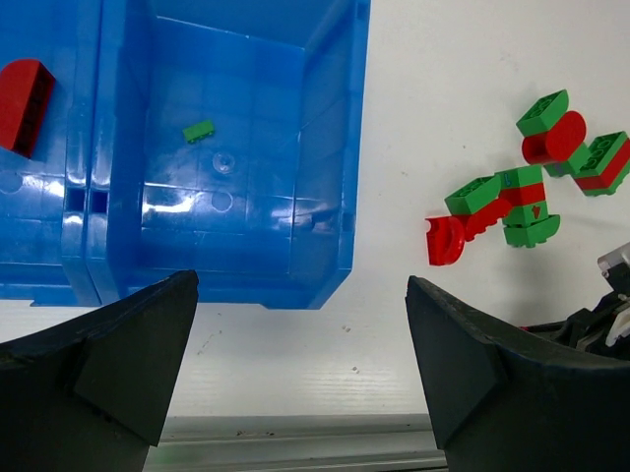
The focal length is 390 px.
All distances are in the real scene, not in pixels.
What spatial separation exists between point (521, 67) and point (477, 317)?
0.43 metres

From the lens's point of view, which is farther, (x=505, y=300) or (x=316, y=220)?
(x=505, y=300)

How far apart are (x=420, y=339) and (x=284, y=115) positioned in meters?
0.26

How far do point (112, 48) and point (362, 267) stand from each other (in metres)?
0.26

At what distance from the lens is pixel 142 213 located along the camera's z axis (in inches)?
12.02

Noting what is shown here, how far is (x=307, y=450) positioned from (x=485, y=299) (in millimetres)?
241

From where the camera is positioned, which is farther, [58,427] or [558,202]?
[558,202]

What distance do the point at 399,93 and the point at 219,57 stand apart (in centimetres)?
17.2

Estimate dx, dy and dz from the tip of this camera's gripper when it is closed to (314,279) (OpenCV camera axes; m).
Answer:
(0.006, 0.013, 0.133)

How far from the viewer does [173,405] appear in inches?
12.62

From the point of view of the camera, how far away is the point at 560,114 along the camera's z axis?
1.316ft

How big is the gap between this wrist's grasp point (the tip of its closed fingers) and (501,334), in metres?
0.08

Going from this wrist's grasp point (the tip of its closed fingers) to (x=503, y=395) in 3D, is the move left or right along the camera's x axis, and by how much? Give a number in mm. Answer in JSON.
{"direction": "right", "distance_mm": 42}

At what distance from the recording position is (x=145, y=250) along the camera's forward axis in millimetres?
307

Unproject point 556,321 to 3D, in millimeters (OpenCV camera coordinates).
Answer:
(283, 96, 448)

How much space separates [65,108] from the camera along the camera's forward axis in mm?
287

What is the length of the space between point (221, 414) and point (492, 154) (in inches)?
14.71

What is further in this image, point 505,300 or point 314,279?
point 505,300

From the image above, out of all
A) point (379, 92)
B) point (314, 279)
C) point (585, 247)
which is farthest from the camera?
point (585, 247)

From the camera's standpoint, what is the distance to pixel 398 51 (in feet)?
1.23

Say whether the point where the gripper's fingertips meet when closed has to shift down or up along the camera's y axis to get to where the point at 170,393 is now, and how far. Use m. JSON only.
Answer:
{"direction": "down", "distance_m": 0.034}

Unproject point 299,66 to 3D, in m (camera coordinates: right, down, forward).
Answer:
(-0.014, -0.154, 0.342)

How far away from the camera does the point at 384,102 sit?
1.222ft

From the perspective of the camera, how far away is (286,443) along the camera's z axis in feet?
1.17

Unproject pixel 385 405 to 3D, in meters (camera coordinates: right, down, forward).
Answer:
(0.070, 0.165, 0.382)

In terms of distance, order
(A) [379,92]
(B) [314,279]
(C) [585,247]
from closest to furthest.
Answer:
(B) [314,279]
(A) [379,92]
(C) [585,247]

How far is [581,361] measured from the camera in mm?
67
